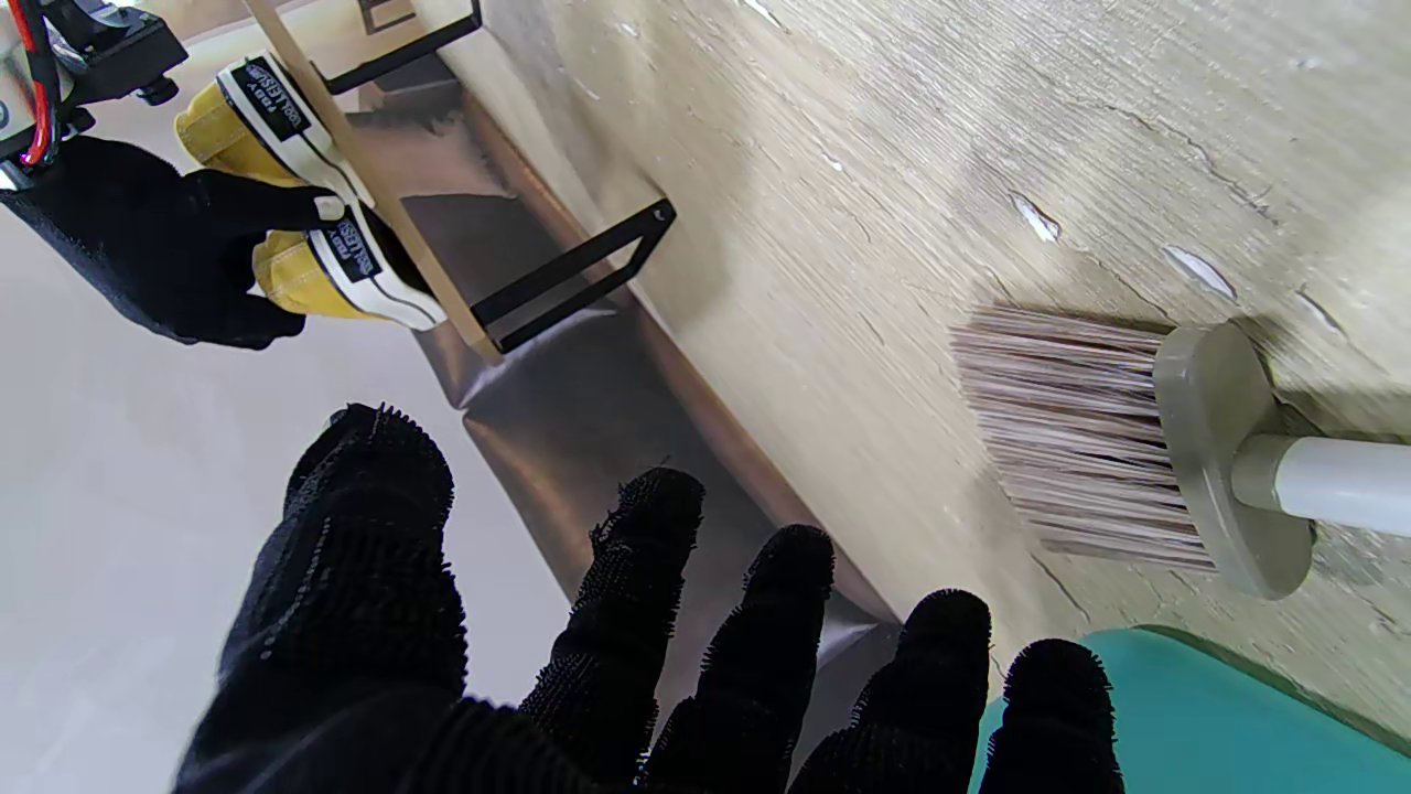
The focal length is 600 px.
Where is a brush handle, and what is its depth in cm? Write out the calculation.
Pixel: (1310, 478)
Edge pixels: (1318, 520), (1330, 439)
Size in pixels = √((1330 − 1318)² + (520 − 439)²) = 82 px
Physical size ≈ 1.7 cm
Distance from the camera = focal length × physical size ÷ size in pixels = 600 × 1.7 ÷ 82 = 12.4 cm
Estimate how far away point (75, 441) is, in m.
0.562
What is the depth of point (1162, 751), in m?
0.178
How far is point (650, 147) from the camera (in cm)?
38.9
